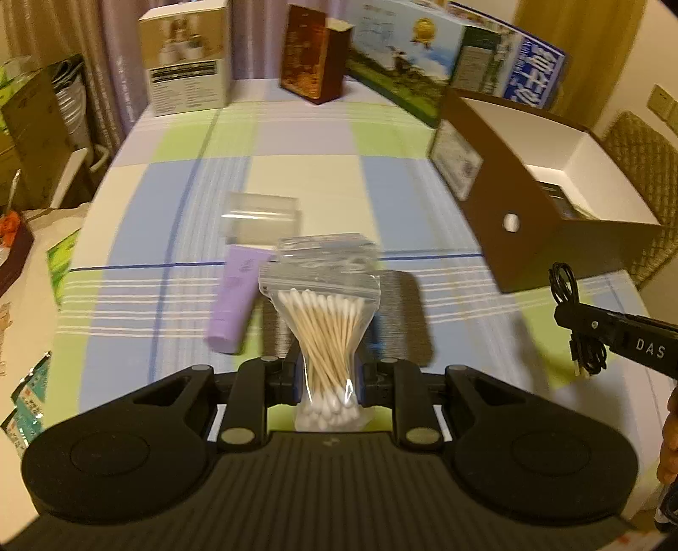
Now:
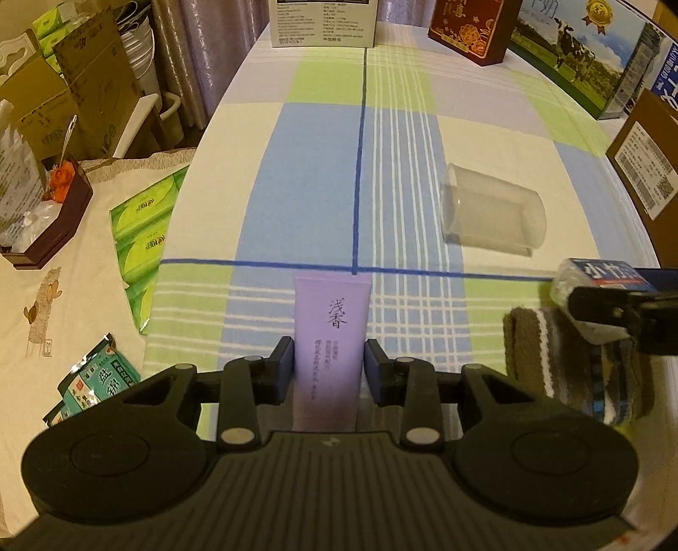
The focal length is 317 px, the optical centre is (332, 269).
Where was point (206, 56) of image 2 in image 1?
[130, 110]
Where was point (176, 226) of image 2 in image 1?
[77, 249]
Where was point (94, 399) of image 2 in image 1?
[39, 402]
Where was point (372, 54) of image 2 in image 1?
[222, 113]
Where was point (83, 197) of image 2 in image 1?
[27, 243]
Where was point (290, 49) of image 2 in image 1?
[165, 117]
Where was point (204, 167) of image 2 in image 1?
[96, 212]
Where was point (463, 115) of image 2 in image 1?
[275, 152]
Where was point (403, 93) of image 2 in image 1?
[233, 143]
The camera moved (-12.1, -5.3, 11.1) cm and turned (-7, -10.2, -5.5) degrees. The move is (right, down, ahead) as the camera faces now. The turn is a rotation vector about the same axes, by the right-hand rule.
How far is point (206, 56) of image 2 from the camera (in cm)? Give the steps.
Match in image 1: (130, 110)
Lens distortion: too large to triangulate
Estimated depth ≈ 105.9 cm
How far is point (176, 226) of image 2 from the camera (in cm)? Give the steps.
Match in image 1: (77, 249)
Lens distortion: too large to triangulate
Estimated depth ≈ 20.4 cm
